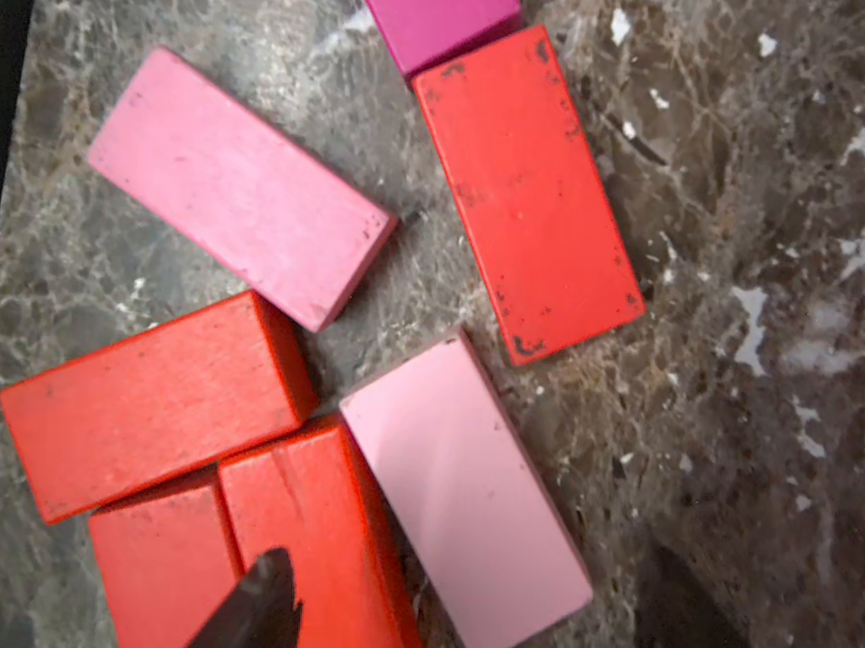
Query: Could you estimate how far the pale pink block is from the camera? Use inches.
Result: 4.8 in.
Query: Whats the length of the pale pink block
Use inches.
Result: 2.4 in.
Query: What does the pale pink block measure across? Use inches.
Result: 1.2 in.
